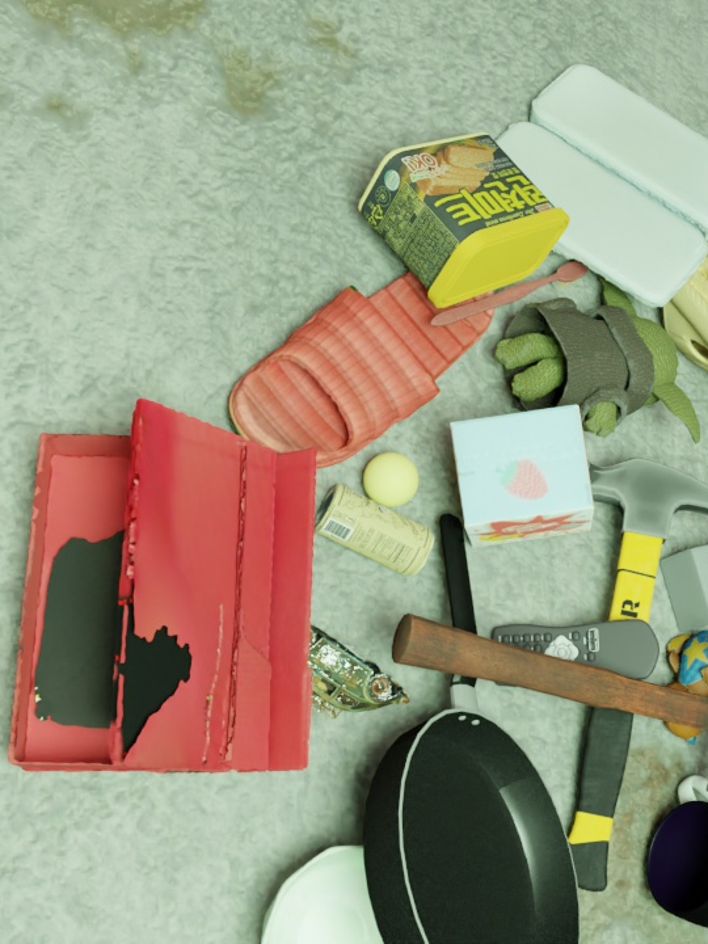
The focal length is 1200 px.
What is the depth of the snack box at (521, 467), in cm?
87.5
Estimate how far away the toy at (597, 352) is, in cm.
95.7
